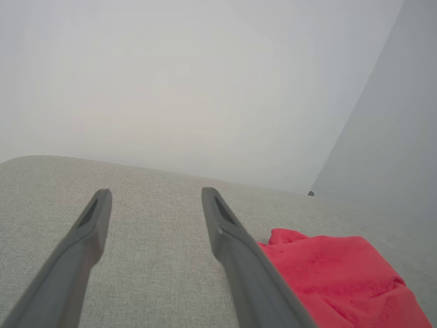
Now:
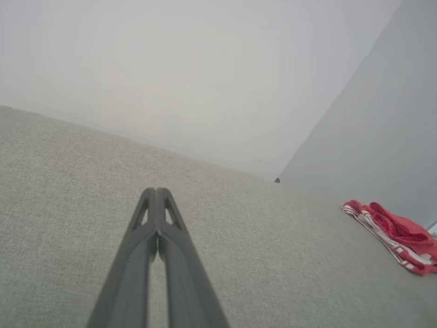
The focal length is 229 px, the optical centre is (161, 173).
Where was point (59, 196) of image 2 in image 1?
[119, 221]
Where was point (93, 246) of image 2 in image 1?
[151, 256]
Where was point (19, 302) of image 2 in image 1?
[105, 297]
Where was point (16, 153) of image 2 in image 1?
[81, 192]
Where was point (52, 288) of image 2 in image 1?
[125, 287]
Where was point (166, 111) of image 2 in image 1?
[193, 142]
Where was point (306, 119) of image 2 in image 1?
[329, 132]
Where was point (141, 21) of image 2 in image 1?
[163, 72]
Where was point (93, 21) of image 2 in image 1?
[123, 78]
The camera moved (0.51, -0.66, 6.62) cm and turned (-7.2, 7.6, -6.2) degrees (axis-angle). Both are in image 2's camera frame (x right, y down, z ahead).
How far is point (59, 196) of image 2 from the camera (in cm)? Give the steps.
Match in image 1: (119, 221)
Lens distortion: small
With the camera's turn undone = (119, 221) rotated by (7.2, -7.6, 6.2) degrees = (84, 186)
Parallax in x = 84 − 59 = 25 px
Pixels from centre = 84 − 161 = -77 px
Depth = (focal length × move right − pixels from centre × move ahead) ÷ parallax = (229 × 0.51 − (-77) × 6.62) ÷ 25 = (116.79 − (-509.74)) ÷ 25 = 626.53 ÷ 25 = 25.1 cm
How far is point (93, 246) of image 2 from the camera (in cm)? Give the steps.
Match in image 1: (151, 256)
Lens distortion: small
With the camera's turn undone = (151, 256) rotated by (7.2, -7.6, 6.2) degrees = (114, 223)
Parallax in y = 223 − 246 = -23 px
Pixels from centre = 223 − 173 = 50 px
Depth = (focal length × move down − pixels from centre × move ahead) ÷ parallax = (229 × (-0.66) − 50 × 6.62) ÷ (-23) = (-151.14 − 331) ÷ (-23) = -482.14 ÷ (-23) = 21.0 cm
